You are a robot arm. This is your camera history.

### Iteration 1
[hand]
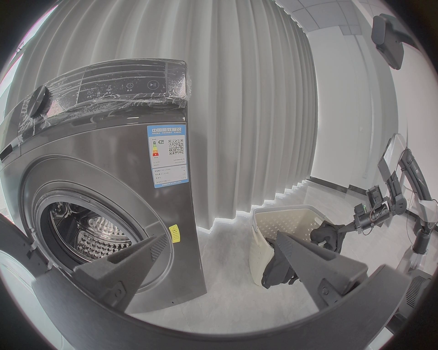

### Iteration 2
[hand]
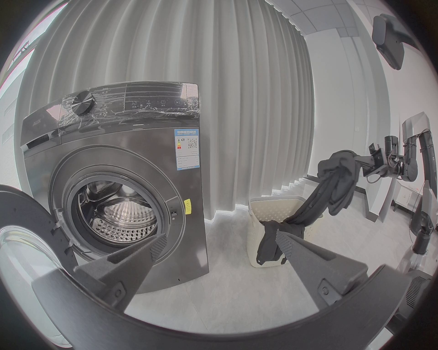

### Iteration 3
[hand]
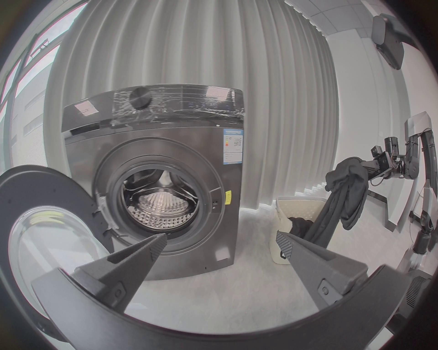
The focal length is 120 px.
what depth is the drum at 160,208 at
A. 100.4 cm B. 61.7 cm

B. 61.7 cm

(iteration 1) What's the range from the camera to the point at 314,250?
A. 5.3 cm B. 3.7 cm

A. 5.3 cm

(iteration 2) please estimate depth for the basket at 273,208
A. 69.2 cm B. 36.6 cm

A. 69.2 cm

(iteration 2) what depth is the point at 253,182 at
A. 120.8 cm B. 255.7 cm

A. 120.8 cm

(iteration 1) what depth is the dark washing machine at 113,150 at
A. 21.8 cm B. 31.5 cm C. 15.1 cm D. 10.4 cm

C. 15.1 cm

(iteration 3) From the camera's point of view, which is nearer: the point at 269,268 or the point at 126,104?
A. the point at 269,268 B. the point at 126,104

B. the point at 126,104

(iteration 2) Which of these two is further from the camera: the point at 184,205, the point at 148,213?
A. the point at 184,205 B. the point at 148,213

B. the point at 148,213

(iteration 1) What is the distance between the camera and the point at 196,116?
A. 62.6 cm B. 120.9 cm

A. 62.6 cm

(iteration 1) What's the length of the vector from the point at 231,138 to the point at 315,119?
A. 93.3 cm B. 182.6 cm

B. 182.6 cm

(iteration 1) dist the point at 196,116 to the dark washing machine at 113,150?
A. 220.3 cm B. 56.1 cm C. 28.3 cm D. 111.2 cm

B. 56.1 cm

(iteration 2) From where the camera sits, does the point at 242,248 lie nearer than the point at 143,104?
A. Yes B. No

B. No

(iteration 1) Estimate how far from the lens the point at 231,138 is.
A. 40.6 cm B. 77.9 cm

B. 77.9 cm

